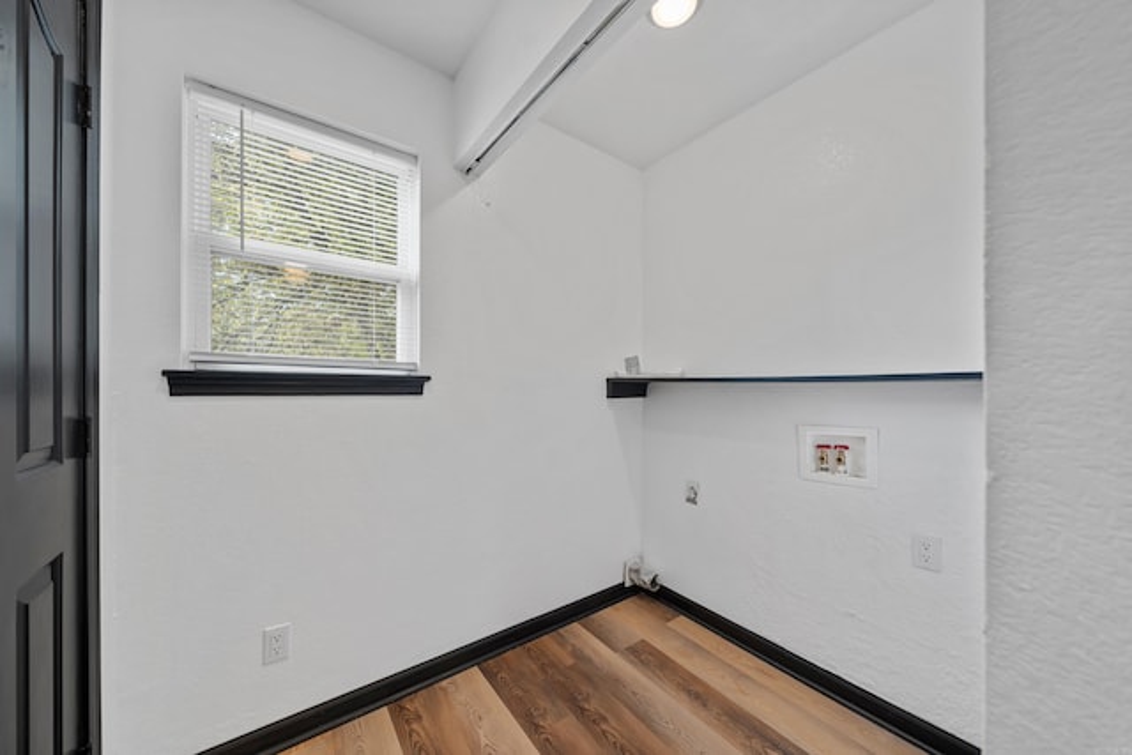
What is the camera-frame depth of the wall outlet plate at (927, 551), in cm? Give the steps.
Opposite edges: (927, 536), (927, 571)
True size across the view ≈ 11.7 cm
Size in pixels = 571 − 536 = 35 px
Focal length ≈ 440 px
Depth = focal length × true size ÷ size in pixels = 440 × 11.7 ÷ 35 = 147.1 cm
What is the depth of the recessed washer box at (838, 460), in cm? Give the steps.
Opposite edges: (799, 456), (878, 456)
True size across the view ≈ 30.8 cm
Size in pixels = 878 − 799 = 79 px
Depth = focal length × true size ÷ size in pixels = 440 × 30.8 ÷ 79 = 171.5 cm
